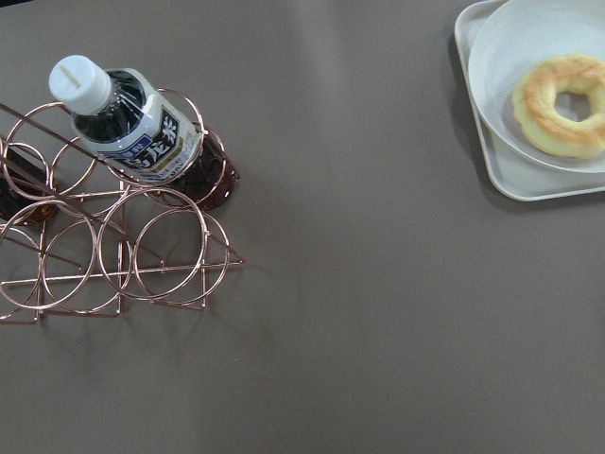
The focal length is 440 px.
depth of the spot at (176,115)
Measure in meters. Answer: ~0.317 meters
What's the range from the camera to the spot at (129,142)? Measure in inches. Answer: ~11.1 inches
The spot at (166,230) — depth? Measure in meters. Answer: ~0.452 meters
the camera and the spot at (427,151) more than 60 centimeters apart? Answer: nope
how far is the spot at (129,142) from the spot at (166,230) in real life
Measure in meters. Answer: ~0.181 meters
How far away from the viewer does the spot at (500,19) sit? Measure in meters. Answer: ~0.445 meters
